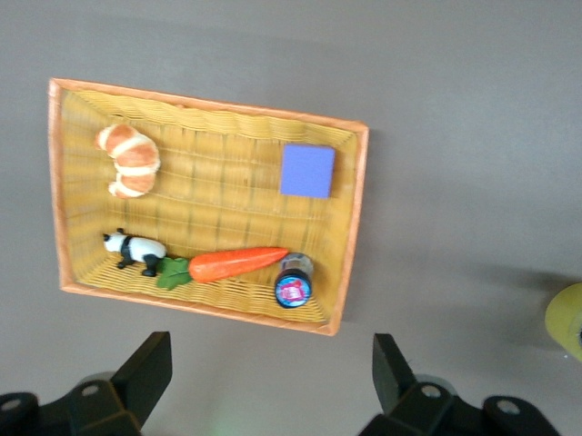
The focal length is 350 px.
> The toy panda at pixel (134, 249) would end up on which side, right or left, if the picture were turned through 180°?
right
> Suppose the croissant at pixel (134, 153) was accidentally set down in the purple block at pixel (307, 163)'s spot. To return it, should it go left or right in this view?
left
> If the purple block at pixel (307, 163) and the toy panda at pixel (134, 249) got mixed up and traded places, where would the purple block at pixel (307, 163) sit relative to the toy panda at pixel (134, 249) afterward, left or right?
left
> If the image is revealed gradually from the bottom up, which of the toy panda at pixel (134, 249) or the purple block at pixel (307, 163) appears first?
the toy panda
